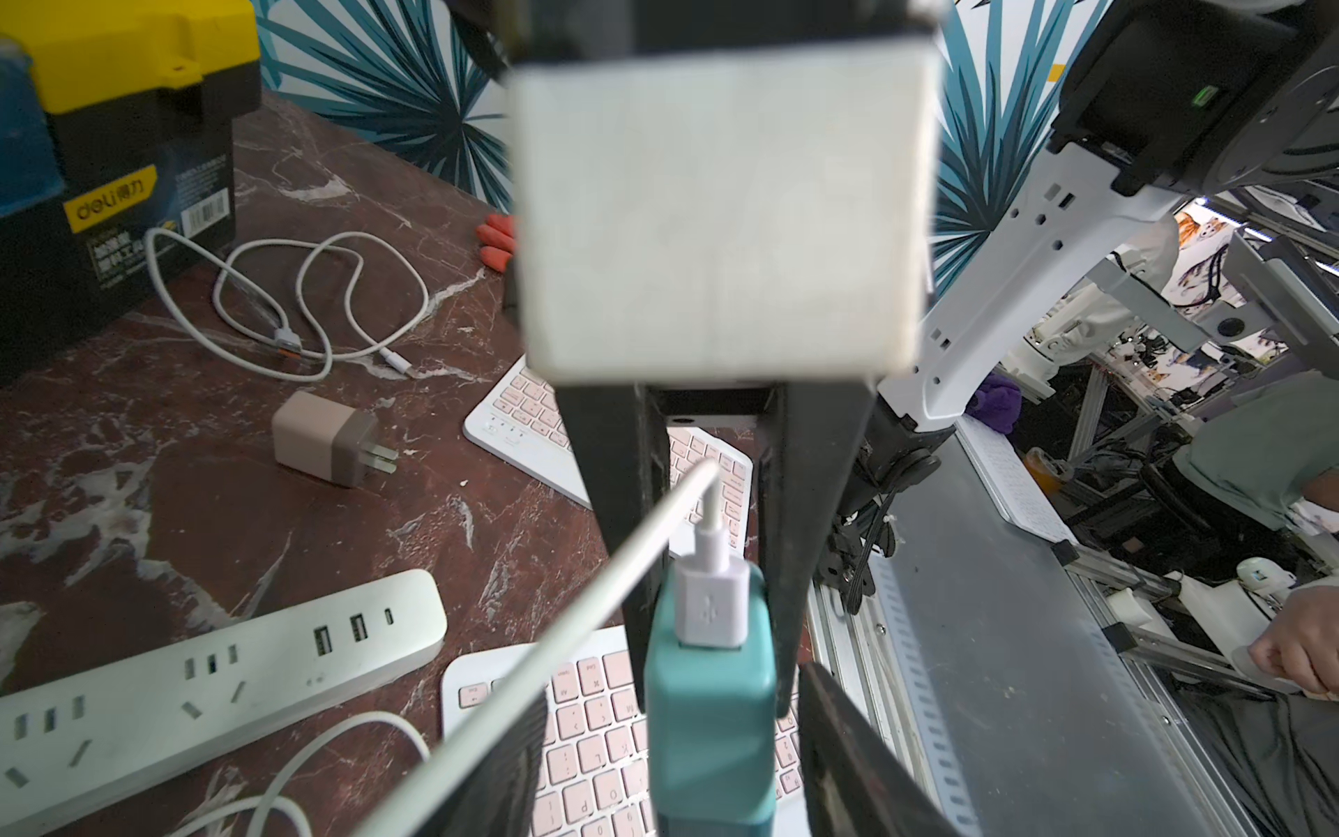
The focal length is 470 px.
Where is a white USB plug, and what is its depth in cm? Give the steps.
Position in the image: (708, 573)
Edges: (674, 563), (747, 563)
Size in pixels = 747 - 674 = 73 px
Actual size: about 1.4 cm
Depth = focal length * actual size / size in pixels = 470 * 1.4 / 73 = 9.0 cm
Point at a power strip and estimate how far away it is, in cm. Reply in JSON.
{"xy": [346, 640], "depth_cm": 21.8}
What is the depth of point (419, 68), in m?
0.54
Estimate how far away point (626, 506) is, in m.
0.11
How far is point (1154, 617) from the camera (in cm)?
74.7
